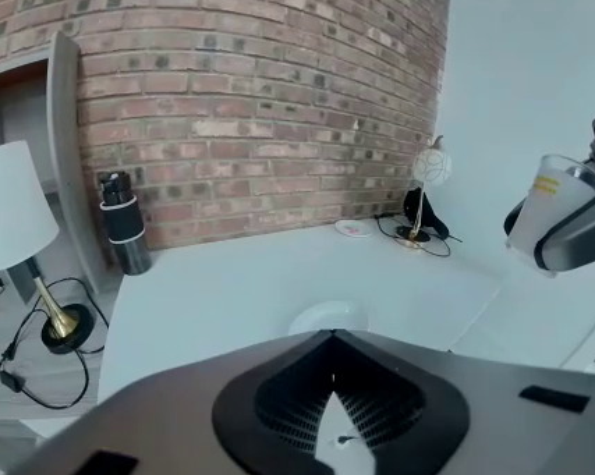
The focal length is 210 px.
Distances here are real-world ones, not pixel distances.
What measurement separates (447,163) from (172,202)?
0.826 metres

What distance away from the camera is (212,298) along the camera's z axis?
45.3 cm

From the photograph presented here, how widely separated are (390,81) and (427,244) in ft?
2.219

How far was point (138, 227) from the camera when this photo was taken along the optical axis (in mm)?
467

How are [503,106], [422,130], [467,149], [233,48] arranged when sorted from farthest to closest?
[422,130] → [467,149] → [503,106] → [233,48]

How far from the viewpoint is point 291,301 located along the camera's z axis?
460 millimetres

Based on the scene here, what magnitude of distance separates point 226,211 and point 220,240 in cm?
10.0

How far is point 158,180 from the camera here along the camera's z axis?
52.9 cm

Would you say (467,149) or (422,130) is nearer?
(467,149)

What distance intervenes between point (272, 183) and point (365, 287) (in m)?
0.430

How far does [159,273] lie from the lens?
51.3 centimetres

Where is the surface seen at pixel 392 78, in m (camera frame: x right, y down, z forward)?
(0.356, -0.641, 0.659)

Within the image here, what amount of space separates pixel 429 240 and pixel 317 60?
75.3 cm

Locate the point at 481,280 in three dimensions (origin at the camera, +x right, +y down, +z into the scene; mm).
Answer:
(592, 148, 522)

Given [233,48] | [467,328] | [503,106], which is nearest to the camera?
[467,328]

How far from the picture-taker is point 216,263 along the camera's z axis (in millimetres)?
572

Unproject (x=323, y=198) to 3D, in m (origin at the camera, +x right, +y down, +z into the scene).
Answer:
(0.098, -0.149, 0.784)

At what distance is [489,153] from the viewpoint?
641 millimetres

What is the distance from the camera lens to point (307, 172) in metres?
0.705

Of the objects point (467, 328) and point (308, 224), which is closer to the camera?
point (467, 328)

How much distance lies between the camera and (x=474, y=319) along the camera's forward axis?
38.8cm

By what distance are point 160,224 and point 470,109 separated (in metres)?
1.308

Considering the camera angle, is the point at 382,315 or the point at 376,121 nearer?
the point at 382,315
